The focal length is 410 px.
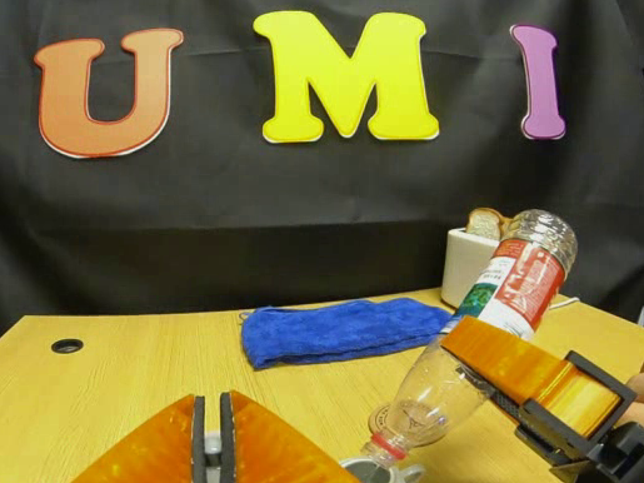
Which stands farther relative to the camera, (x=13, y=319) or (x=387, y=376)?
(x=13, y=319)

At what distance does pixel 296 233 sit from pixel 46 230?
468 millimetres

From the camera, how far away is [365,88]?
27.29 inches

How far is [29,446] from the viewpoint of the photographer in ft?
0.89

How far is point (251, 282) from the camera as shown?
711 mm

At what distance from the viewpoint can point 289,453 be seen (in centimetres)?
9.8

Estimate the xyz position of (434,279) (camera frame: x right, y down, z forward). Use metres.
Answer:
(0.234, 0.087, 0.796)

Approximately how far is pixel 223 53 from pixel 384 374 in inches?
26.13

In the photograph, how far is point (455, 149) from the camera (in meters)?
0.73

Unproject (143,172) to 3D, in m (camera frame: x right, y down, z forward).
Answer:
(-0.308, -0.140, 0.638)

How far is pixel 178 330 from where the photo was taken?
0.61 m

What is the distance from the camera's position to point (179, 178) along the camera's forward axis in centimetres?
65.2

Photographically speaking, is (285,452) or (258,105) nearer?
(285,452)

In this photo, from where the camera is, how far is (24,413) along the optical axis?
0.32 meters

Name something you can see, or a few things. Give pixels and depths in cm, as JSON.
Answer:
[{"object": "blue cloth", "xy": [342, 328], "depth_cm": 58.0}, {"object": "white box", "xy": [467, 265], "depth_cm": 67.8}]

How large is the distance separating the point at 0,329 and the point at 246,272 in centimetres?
55.6

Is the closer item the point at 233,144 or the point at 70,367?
the point at 70,367

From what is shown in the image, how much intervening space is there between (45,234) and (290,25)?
2.143 feet
